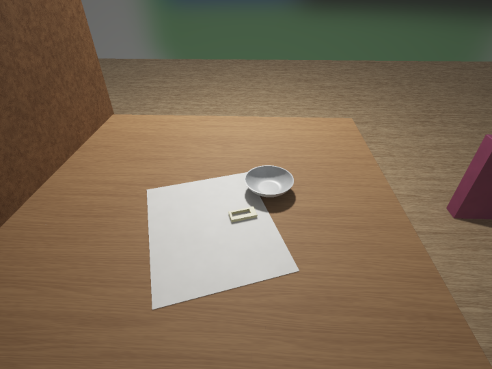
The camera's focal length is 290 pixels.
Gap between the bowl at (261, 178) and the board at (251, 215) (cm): 4
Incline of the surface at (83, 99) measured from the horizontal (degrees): 90
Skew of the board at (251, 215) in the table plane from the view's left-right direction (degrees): 16
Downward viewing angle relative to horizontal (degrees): 37
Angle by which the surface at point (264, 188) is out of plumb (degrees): 90
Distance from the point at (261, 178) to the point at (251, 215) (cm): 17
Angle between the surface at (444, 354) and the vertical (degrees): 90
